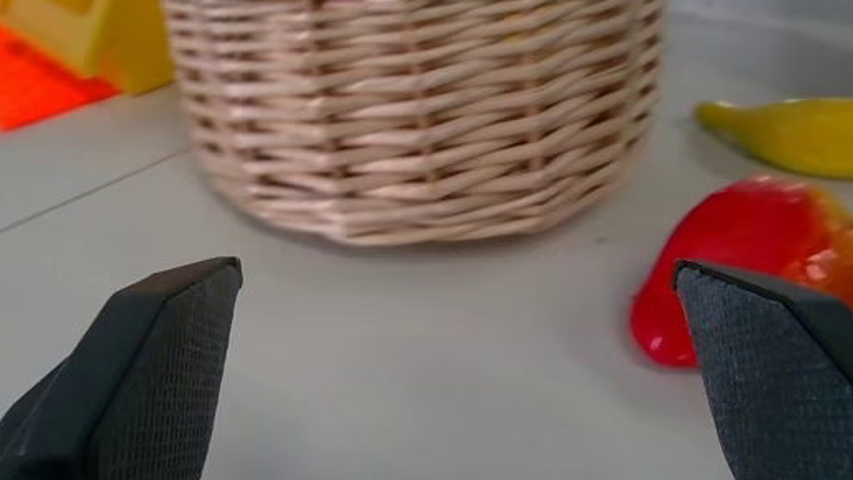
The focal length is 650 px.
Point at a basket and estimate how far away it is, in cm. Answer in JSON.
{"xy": [416, 51], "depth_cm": 19.7}
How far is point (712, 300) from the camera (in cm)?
9.2
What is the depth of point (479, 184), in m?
0.222
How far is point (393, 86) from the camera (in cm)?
20.1
